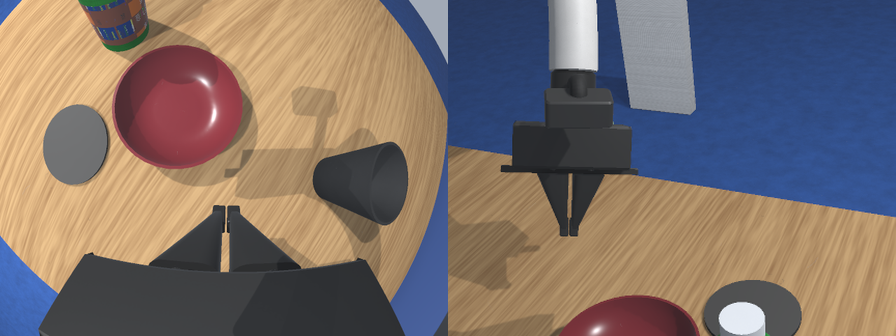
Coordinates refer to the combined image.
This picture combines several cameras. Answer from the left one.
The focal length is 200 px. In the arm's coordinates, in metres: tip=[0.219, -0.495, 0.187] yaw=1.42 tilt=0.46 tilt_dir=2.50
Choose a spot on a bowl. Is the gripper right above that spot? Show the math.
Bowl: at (177, 107)
Spot straight below the gripper: (207, 192)
Gap right in the picture ≈ -0.034 m
Gap up in the picture ≈ 0.093 m
Picture right, in the arm's axes = (cos(yaw), sin(yaw)) = (cos(1.42), sin(1.42)) = (0.150, 0.989)
Picture up, in the arm's axes = (-sin(yaw), cos(yaw)) = (-0.989, 0.150)
Move = gap right · picture right + gap up · picture up = -0.034 · (0.150, 0.989) + 0.093 · (-0.989, 0.150) = (-0.097, -0.020) m
New position = tip + move = (0.219, -0.495) + (-0.097, -0.020) = (0.122, -0.515) m
Distance to move = √((-0.097)² + (-0.020)²) = 0.099 m
Lined up (within 0.02 m)? 0.099 ≥ 0.02, so no
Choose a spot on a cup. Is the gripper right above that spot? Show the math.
Cup: at (355, 181)
Spot straight below the gripper: (207, 192)
Gap right in the picture ≈ 0.129 m
Gap up in the picture ≈ 0.016 m
Picture right, in the arm's axes = (cos(yaw), sin(yaw)) = (cos(1.42), sin(1.42)) = (0.150, 0.989)
Picture up, in the arm's axes = (-sin(yaw), cos(yaw)) = (-0.989, 0.150)
Move = gap right · picture right + gap up · picture up = 0.129 · (0.150, 0.989) + 0.016 · (-0.989, 0.150) = (0.004, 0.130) m
New position = tip + move = (0.219, -0.495) + (0.004, 0.130) = (0.223, -0.365) m
Distance to move = √(0.004² + 0.130²) = 0.130 m
Lined up (within 0.02 m)? 0.130 ≥ 0.02, so no
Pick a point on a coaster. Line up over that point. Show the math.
Coaster: at (75, 144)
Spot straight below the gripper: (207, 192)
Gap right in the picture ≈ -0.155 m
Gap up in the picture ≈ 0.052 m
Picture right, in the arm's axes = (cos(yaw), sin(yaw)) = (cos(1.42), sin(1.42)) = (0.150, 0.989)
Picture up, in the arm's axes = (-sin(yaw), cos(yaw)) = (-0.989, 0.150)
Move = gap right · picture right + gap up · picture up = -0.155 · (0.150, 0.989) + 0.052 · (-0.989, 0.150) = (-0.075, -0.145) m
New position = tip + move = (0.219, -0.495) + (-0.075, -0.145) = (0.144, -0.640) m
Distance to move = √((-0.075)² + (-0.145)²) = 0.163 m
Lined up before moving (within 0.02 m)? 0.163 ≥ 0.02, so no
